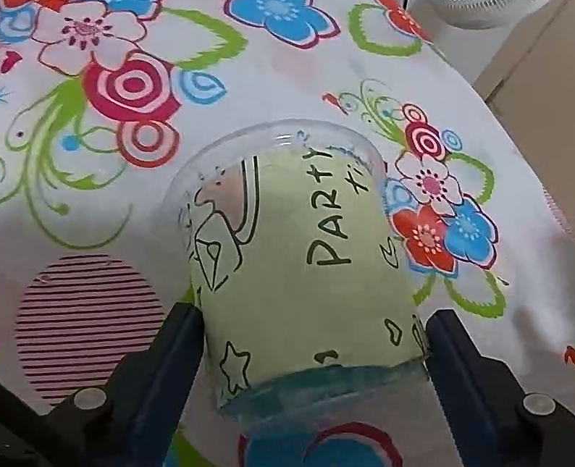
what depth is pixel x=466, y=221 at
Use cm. Roughly 22.4 centimetres.
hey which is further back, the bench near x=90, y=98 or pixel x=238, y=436 The more distant is the bench near x=90, y=98.
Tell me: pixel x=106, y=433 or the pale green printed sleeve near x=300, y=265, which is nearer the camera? Pixel x=106, y=433 is closer.
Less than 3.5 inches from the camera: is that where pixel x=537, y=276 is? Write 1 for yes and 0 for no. 0
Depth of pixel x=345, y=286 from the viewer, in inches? Maybe 3.9 inches.
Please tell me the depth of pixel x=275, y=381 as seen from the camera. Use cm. Pixel x=275, y=381 sits about 9.6 centimetres away.
